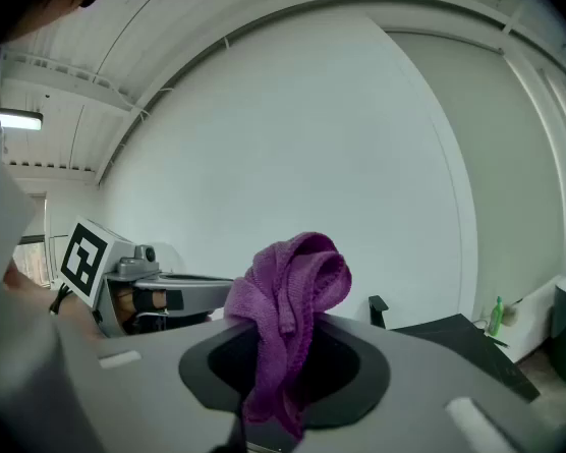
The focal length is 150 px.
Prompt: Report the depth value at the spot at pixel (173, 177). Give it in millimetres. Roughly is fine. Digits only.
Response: 882

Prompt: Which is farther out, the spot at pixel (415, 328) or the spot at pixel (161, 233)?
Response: spot at pixel (161, 233)

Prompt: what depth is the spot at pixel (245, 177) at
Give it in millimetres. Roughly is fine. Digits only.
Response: 692

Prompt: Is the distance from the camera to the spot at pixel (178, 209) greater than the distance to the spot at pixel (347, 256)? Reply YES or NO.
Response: YES

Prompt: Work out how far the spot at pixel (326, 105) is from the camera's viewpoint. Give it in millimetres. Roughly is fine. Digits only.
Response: 564

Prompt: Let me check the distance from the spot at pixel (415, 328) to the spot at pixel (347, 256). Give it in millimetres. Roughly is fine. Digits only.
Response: 435

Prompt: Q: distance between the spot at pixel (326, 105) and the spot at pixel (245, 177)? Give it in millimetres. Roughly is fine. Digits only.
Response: 483

